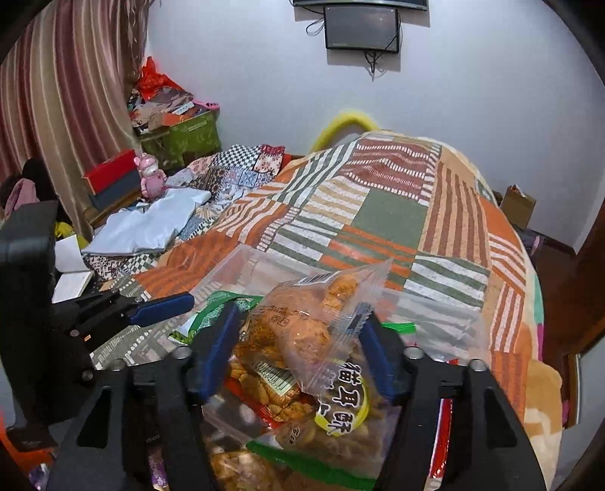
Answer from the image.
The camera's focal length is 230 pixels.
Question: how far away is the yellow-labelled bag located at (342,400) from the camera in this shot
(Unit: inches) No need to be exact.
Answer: Somewhere near 4 inches.

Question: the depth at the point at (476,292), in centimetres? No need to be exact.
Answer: Roughly 24 centimetres from the viewpoint.

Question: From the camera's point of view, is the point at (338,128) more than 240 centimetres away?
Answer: no

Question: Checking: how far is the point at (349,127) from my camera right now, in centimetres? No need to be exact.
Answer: The point at (349,127) sits about 125 centimetres away.

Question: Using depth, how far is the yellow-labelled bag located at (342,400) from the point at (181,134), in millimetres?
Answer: Looks like 1570 millimetres.

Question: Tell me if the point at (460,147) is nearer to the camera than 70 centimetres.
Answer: no

